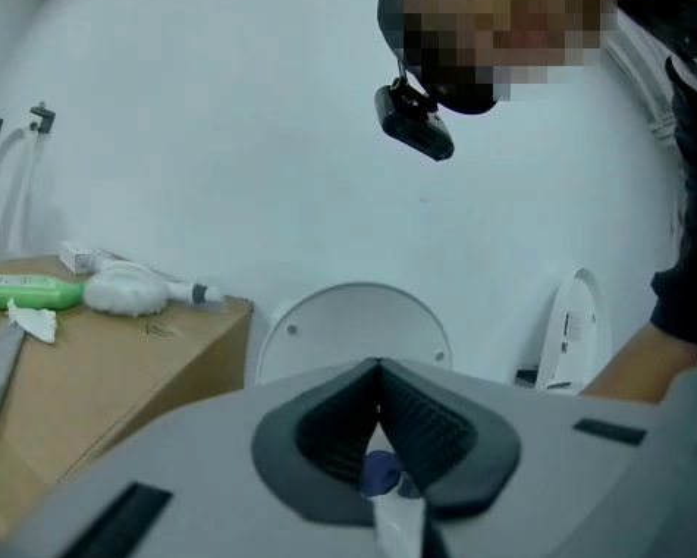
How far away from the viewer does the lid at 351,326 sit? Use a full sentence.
Measured from the camera, the lid at 351,326 is 0.381 m away.

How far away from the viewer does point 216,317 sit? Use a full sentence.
Measured from the camera, point 216,317 is 0.469 m away.

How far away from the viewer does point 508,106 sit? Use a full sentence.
Measured from the camera, point 508,106 is 0.508 m away.

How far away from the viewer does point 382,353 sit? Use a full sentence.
Measured from the camera, point 382,353 is 0.387 m away.

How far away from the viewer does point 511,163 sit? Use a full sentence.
Measured from the camera, point 511,163 is 0.546 m away.

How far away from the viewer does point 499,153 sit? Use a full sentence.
Measured from the camera, point 499,153 is 0.538 m away.

